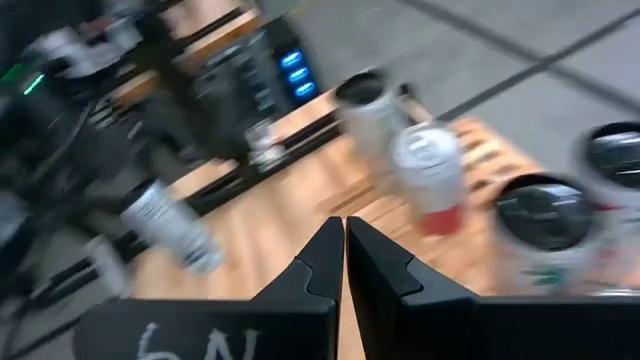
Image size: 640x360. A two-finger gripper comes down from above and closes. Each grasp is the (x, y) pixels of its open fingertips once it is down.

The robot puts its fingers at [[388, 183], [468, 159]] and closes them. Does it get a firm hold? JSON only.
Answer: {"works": true}

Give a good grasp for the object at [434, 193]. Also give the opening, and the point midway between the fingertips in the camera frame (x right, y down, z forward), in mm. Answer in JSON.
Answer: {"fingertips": [[383, 177], [473, 159]], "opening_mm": 84, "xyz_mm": [105, -8, 311]}

